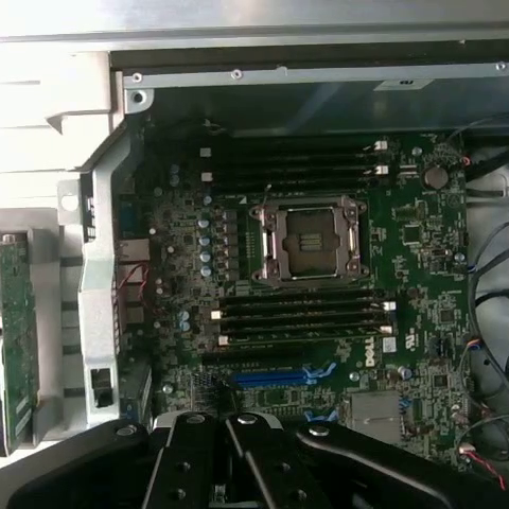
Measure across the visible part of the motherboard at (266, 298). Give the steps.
Real span ≈ 30.2 cm
Edge pixels: (124, 298), (467, 298)
Span in pixels = 467 - 124 = 343 px
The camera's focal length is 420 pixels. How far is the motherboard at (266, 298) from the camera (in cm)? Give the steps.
Distance = focal length · real span / span in pixels = 420 · 30.2 / 343 = 37.0 cm
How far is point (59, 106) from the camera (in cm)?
20.6
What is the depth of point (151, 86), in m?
0.21
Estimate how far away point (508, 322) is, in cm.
38.2
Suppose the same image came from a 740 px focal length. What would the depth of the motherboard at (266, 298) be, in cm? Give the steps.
Distance = focal length · real span / span in pixels = 740 · 30.2 / 343 = 65.2 cm
